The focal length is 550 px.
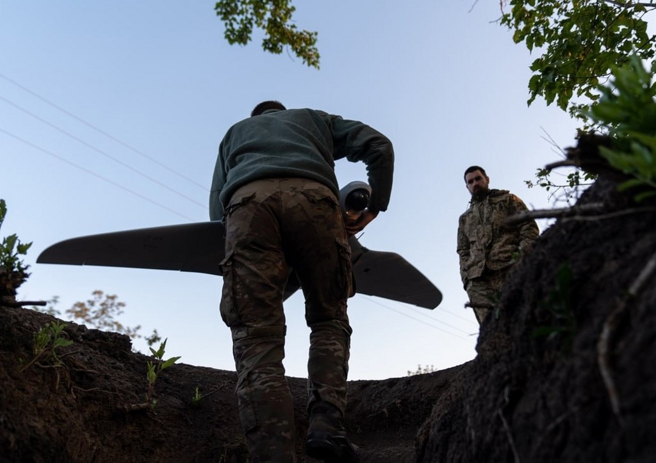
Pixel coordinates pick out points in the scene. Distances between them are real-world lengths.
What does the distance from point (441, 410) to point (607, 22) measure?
3.34 m

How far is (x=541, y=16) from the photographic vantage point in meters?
4.25

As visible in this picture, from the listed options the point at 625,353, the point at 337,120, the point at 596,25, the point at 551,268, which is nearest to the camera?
the point at 625,353

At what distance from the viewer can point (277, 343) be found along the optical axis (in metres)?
2.55

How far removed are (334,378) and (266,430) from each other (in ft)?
1.42

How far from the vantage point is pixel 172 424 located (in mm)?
3256

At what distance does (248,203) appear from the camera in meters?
2.73

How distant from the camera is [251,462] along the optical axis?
91.9 inches

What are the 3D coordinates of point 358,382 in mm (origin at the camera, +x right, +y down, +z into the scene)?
(246, 1223, 4473)

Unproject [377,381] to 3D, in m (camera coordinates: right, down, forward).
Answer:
(0.39, 1.19, 4.39)

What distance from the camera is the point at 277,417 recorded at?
7.70 feet

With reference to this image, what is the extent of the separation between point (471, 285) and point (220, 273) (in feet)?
9.04

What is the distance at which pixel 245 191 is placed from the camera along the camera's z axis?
2.80 meters

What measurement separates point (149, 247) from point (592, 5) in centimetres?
369

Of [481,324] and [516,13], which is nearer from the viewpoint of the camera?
[481,324]

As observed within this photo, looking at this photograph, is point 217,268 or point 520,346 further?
point 217,268

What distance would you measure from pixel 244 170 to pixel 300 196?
0.37m

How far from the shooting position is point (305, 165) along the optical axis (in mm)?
2936

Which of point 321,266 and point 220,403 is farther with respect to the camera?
point 220,403

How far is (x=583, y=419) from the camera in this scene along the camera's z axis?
3.69 feet

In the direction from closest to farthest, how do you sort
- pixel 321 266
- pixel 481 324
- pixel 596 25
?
pixel 481 324, pixel 321 266, pixel 596 25

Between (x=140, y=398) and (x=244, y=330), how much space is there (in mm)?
1145

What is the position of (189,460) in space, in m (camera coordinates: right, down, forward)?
(-0.76, 1.26, 3.05)
